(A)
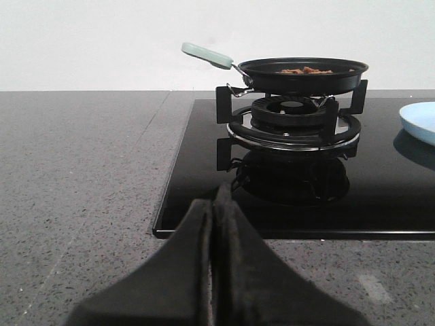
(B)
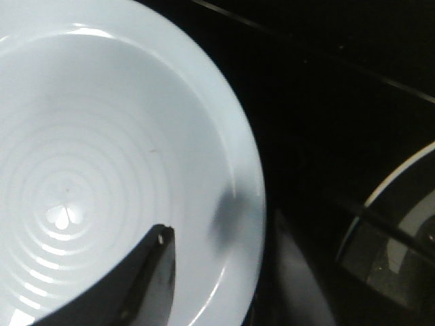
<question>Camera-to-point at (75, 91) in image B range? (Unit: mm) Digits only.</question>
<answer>147</answer>
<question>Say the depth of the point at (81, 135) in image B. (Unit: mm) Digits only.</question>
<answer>147</answer>
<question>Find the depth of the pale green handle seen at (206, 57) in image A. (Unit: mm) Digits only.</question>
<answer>390</answer>
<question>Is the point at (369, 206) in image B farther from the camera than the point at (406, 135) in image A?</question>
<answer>no</answer>
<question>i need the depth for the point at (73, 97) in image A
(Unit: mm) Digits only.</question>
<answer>673</answer>
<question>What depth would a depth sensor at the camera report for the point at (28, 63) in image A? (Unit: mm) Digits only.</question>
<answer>702</answer>
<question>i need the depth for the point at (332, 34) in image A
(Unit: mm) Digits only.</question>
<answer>677</answer>
